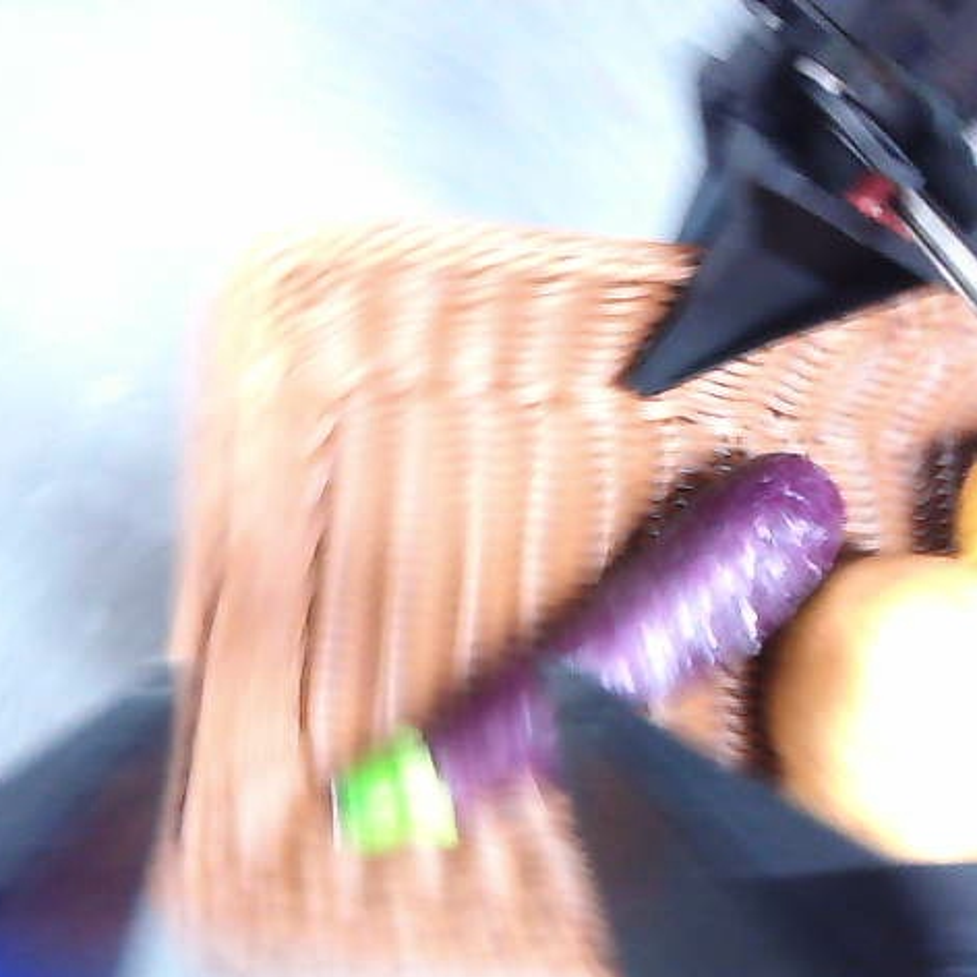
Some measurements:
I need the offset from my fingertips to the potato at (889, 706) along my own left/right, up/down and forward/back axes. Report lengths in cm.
14.9 right, 7.8 down, 11.7 forward
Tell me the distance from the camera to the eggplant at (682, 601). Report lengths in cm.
26.7
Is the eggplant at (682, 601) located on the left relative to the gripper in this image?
no
